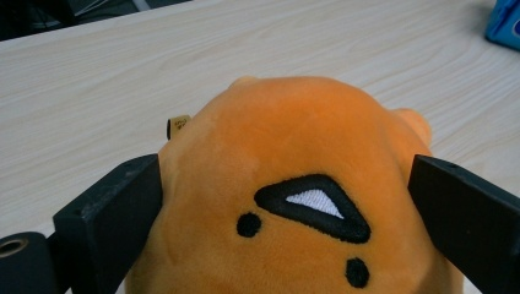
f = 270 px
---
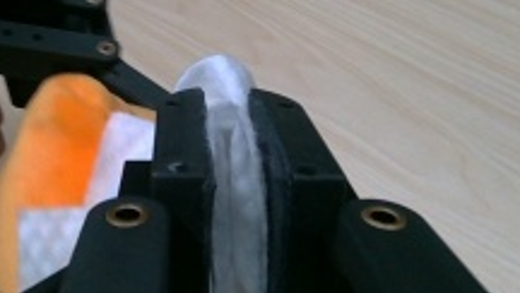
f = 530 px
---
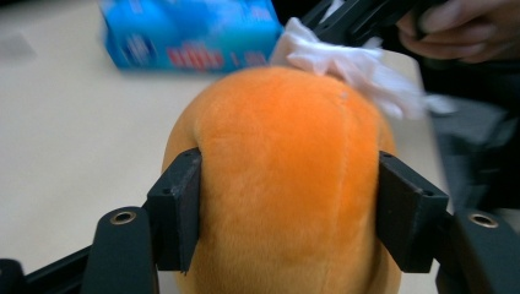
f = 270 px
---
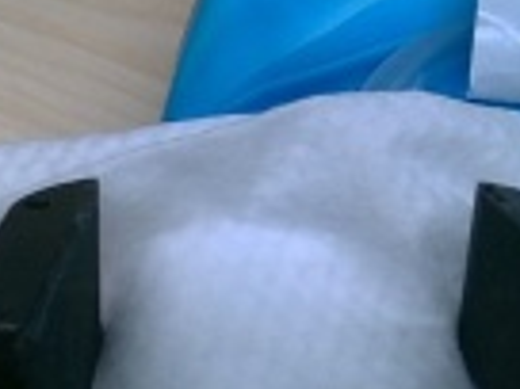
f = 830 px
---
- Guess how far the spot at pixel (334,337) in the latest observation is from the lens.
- 3.6 inches.
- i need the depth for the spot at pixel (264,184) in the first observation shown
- 2.8 inches.
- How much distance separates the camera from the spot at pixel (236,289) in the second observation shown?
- 3.5 inches.
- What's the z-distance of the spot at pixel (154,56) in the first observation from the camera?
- 10.5 inches.
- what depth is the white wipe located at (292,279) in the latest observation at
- 3.7 inches.
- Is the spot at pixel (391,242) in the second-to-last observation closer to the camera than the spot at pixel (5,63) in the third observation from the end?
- Yep.
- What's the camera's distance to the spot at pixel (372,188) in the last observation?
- 3.9 inches.
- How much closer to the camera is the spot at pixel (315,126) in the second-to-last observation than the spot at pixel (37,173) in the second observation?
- 1.6 inches.
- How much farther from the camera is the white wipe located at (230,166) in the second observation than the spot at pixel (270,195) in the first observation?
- 0.8 inches.
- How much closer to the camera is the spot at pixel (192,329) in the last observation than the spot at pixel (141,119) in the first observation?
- 4.9 inches.
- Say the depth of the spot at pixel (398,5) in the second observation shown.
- 13.3 inches.
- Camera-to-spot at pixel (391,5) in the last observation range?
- 5.2 inches.
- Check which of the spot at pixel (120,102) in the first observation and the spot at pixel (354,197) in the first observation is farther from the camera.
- The spot at pixel (120,102) in the first observation.
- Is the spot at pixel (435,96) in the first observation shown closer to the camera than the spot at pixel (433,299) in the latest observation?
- Nope.
